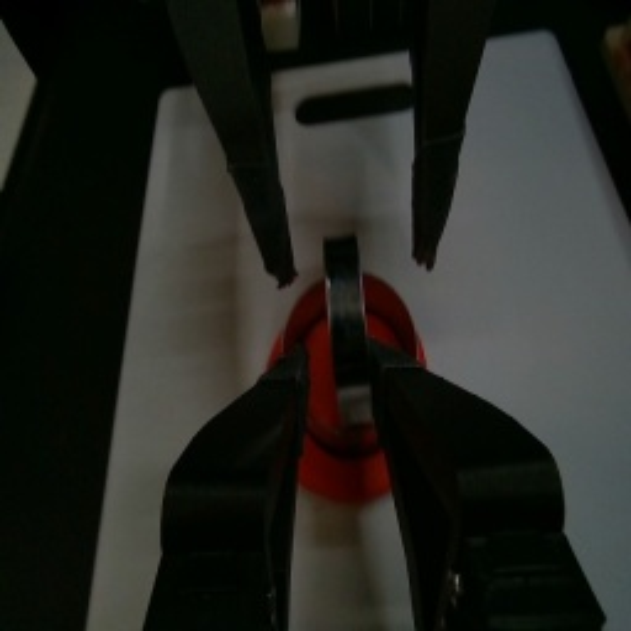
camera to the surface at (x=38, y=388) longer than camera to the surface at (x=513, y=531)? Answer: Yep
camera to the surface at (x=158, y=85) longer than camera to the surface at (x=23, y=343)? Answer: Yep
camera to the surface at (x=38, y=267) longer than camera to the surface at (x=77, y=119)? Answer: Nope
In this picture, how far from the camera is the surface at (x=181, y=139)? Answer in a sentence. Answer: From the viewpoint of this photo, the surface at (x=181, y=139) is 10.7 inches away.
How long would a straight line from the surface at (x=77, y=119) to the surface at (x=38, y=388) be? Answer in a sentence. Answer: The distance separating the surface at (x=77, y=119) and the surface at (x=38, y=388) is roughly 6.4 inches.
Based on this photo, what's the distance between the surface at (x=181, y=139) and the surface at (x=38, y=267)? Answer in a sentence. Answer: The surface at (x=181, y=139) and the surface at (x=38, y=267) sit about 4.4 inches from each other.
